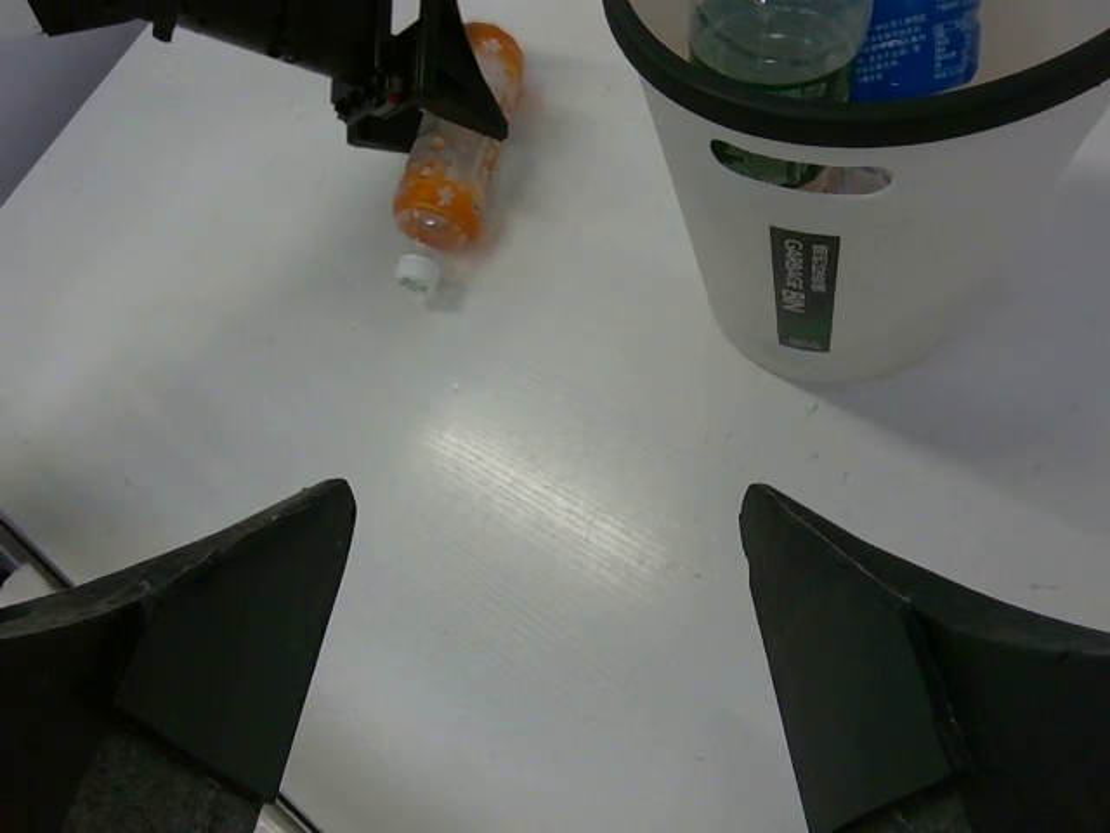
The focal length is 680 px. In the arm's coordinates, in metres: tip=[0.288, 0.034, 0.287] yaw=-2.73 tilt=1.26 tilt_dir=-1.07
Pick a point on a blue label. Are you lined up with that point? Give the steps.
Blue label: pixel (923, 42)
Spot straight below the gripper: (681, 613)
Error right in the picture ≈ 0.128 m
Error up in the picture ≈ 0.200 m
Picture right, in the arm's axes = (cos(yaw), sin(yaw)) = (cos(-2.73), sin(-2.73)) = (-0.916, -0.400)
Picture up, in the arm's axes = (-sin(yaw), cos(yaw)) = (0.400, -0.916)
Move = error right · picture right + error up · picture up = 0.128 · (-0.916, -0.400) + 0.200 · (0.400, -0.916) = (-0.037, -0.234) m
Goal = tip + move = (0.288, 0.034) + (-0.037, -0.234) = (0.251, -0.200) m
Length of the move = √((-0.037)² + (-0.234)²) = 0.237 m
Lined up (within 0.02 m)? 0.237 ≥ 0.02, so no
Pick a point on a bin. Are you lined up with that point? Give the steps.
Bin: pixel (892, 264)
Spot straight below the gripper: (681, 613)
Error right in the picture ≈ 0.108 m
Error up in the picture ≈ 0.119 m
Picture right, in the arm's axes = (cos(yaw), sin(yaw)) = (cos(-2.73), sin(-2.73)) = (-0.916, -0.400)
Picture up, in the arm's axes = (-sin(yaw), cos(yaw)) = (0.400, -0.916)
Move = error right · picture right + error up · picture up = 0.108 · (-0.916, -0.400) + 0.119 · (0.400, -0.916) = (-0.051, -0.152) m
Goal = tip + move = (0.288, 0.034) + (-0.051, -0.152) = (0.237, -0.118) m
Length of the move = √((-0.051)² + (-0.152)²) = 0.160 m
Lined up (within 0.02 m)? 0.160 ≥ 0.02, so no
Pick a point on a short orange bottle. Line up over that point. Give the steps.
Short orange bottle: pixel (441, 198)
Spot straight below the gripper: (681, 613)
Error right in the picture ≈ -0.148 m
Error up in the picture ≈ 0.280 m
Picture right, in the arm's axes = (cos(yaw), sin(yaw)) = (cos(-2.73), sin(-2.73)) = (-0.916, -0.400)
Picture up, in the arm's axes = (-sin(yaw), cos(yaw)) = (0.400, -0.916)
Move = error right · picture right + error up · picture up = -0.148 · (-0.916, -0.400) + 0.280 · (0.400, -0.916) = (0.248, -0.197) m
Goal = tip + move = (0.288, 0.034) + (0.248, -0.197) = (0.536, -0.163) m
Length of the move = √(0.248² + (-0.197)²) = 0.317 m
Lined up to begin with (within 0.02 m)? 0.317 ≥ 0.02, so no
